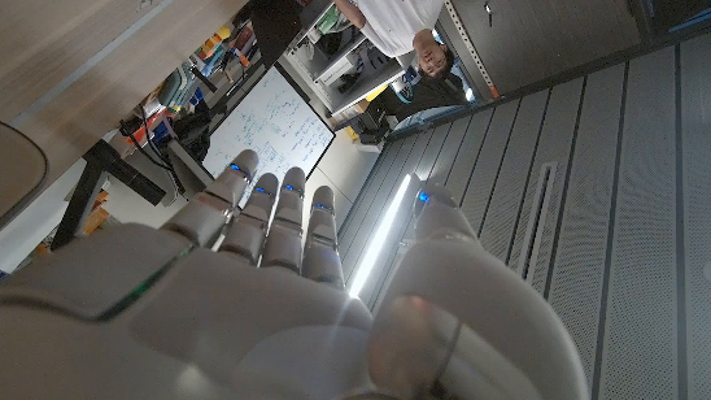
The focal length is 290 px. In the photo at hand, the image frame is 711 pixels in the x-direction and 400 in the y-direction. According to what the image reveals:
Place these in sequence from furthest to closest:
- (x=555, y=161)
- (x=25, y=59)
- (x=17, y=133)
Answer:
(x=555, y=161)
(x=25, y=59)
(x=17, y=133)

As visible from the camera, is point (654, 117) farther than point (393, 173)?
No

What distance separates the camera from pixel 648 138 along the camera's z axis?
155.6 centimetres

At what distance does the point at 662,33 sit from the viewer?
5.955 feet

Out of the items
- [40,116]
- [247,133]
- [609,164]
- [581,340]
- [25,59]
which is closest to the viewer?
[25,59]

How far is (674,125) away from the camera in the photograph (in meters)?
1.517

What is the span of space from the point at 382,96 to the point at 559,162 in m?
1.493

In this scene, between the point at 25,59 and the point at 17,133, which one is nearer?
the point at 17,133

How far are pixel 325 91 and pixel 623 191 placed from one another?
83.07 inches

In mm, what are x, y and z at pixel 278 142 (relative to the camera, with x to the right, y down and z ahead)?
(-629, -431, 2277)

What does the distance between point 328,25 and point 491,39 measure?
1.205m

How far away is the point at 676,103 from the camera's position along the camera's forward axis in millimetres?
1575

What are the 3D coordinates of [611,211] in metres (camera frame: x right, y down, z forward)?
(1.212, 0.048, 1.450)

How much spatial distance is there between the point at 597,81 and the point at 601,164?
2.325 ft

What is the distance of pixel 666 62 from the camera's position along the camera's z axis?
175.7cm

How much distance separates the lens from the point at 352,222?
2860 mm

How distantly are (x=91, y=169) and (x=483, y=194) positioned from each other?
202.9cm

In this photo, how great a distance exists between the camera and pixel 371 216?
8.913ft

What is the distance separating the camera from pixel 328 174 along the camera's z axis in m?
2.822

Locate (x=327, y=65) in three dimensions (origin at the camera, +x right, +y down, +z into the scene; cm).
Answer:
(-24.2, -104.4, 239.8)

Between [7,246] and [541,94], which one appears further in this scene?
[541,94]

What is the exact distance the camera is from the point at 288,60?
93.96 inches

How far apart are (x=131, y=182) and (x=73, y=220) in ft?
0.535
